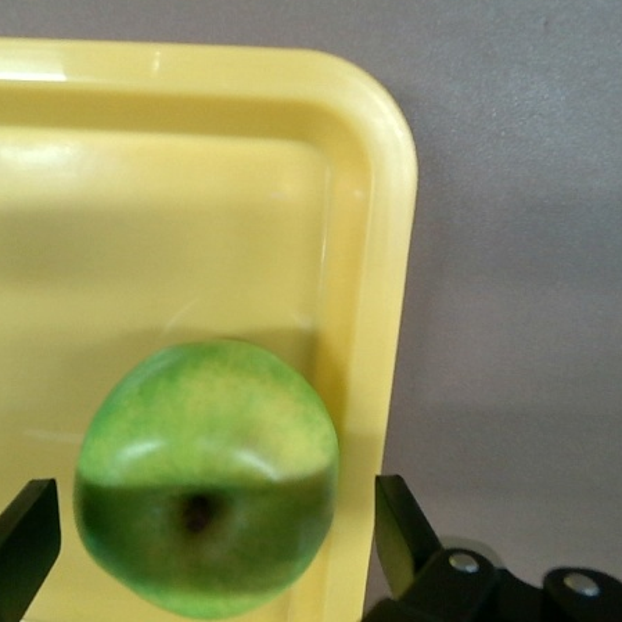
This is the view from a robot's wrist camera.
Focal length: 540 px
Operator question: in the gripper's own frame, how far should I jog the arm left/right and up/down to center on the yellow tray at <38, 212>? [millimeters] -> Shift 66 millimeters to the left and 84 millimeters up.
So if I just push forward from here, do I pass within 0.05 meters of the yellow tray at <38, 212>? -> Nope.
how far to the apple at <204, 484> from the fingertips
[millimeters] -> 29 millimeters, roughly.
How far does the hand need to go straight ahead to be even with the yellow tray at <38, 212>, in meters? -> Approx. 0.039 meters.
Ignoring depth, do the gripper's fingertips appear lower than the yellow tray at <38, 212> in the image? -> Yep.
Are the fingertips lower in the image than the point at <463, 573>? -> Nope.
